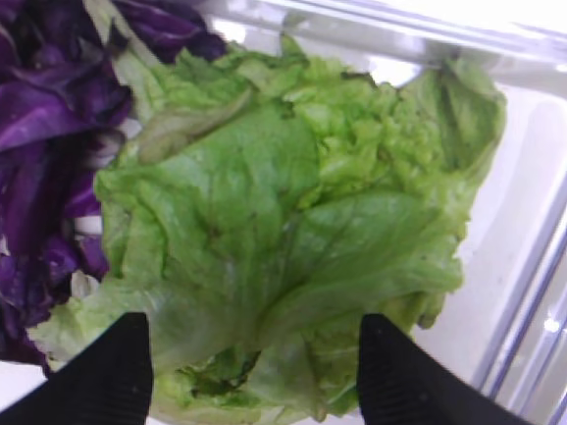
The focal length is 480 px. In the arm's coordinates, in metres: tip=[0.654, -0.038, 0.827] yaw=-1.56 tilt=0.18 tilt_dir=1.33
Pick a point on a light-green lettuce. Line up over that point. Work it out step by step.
Light-green lettuce: pixel (283, 224)
Going straight down, the gripper lands at: (262, 324)
Gap right in the picture ≈ 0.005 m
Gap up in the picture ≈ 0.029 m
Picture right, in the arm's axes = (cos(yaw), sin(yaw)) = (cos(-1.56), sin(-1.56)) = (0.011, -1.000)
Picture up, in the arm's axes = (-sin(yaw), cos(yaw)) = (1.000, 0.011)
Move = gap right × picture right + gap up × picture up = 0.005 × (0.011, -1.000) + 0.029 × (1.000, 0.011) = (0.029, -0.005) m
Goal = tip + move = (0.654, -0.038) + (0.029, -0.005) = (0.683, -0.043) m
Length of the move = √(0.029² + (-0.005)²) = 0.029 m
Lined up to begin with (within 0.02 m)? 0.029 ≥ 0.02, so no
